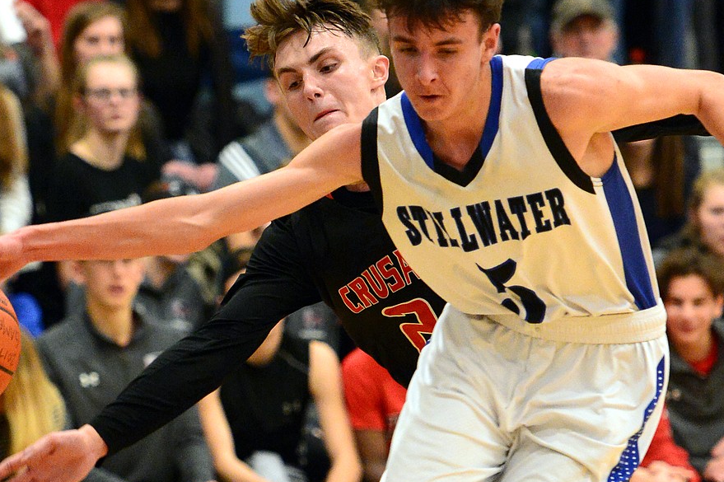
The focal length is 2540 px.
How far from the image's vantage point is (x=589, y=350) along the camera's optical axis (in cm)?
671

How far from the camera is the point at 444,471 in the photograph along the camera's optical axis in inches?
260

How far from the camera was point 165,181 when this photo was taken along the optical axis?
13419 millimetres

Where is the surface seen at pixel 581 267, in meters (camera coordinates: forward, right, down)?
(6.58, 0.57, 0.07)

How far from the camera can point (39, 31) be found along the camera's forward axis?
14017 mm

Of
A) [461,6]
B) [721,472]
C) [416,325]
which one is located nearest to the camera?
[461,6]

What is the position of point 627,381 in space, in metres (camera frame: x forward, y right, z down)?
(6.72, 0.70, 0.37)

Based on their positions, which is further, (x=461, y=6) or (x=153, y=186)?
(x=153, y=186)

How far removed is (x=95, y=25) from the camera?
45.4 ft

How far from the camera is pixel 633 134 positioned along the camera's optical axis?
6.54 m

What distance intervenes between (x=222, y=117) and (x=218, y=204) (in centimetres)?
867

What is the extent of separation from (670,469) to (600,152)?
4.65 m

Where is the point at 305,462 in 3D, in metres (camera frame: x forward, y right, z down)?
(11.42, -0.25, 0.99)

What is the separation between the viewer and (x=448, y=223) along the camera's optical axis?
21.7ft

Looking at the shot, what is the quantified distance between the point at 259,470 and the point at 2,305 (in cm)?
418

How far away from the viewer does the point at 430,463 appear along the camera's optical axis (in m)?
6.62

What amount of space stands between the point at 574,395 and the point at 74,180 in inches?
255

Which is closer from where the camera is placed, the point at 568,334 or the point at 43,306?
the point at 568,334

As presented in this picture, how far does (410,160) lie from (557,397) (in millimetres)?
725

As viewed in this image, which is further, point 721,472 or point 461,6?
point 721,472

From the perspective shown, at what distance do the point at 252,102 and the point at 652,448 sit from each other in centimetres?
615

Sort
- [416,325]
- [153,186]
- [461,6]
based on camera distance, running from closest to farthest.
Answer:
[461,6] < [416,325] < [153,186]

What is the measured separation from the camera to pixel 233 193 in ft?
21.5
